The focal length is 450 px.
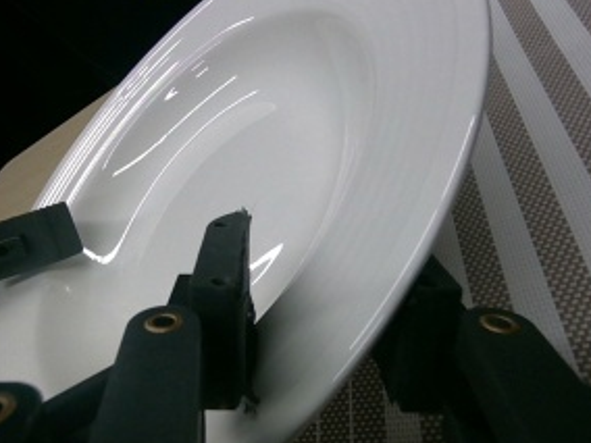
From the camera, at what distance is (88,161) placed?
21.8cm

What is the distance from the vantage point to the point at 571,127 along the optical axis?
0.568 ft

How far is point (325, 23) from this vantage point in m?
0.15

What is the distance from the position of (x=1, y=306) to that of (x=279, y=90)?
14.2 centimetres

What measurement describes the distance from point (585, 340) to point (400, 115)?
9.2 cm

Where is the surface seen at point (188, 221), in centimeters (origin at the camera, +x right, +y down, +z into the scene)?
(-4.5, 0.0, 18.6)

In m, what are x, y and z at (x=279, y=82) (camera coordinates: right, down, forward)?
(-0.007, -0.056, 0.183)

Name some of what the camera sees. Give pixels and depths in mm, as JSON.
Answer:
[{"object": "round white ceramic plate", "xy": [281, 159], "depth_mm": 168}]

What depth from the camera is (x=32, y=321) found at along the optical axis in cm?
16.5

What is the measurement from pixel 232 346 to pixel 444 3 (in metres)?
0.08

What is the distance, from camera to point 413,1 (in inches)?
3.94

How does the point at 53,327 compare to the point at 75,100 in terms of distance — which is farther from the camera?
the point at 75,100

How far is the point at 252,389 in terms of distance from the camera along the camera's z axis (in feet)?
0.25

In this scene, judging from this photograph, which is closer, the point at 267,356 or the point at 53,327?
the point at 267,356

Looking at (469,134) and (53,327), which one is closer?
(469,134)

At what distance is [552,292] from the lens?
0.14 metres

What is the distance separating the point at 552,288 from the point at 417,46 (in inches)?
3.69

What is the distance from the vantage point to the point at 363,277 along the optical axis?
3.03 inches
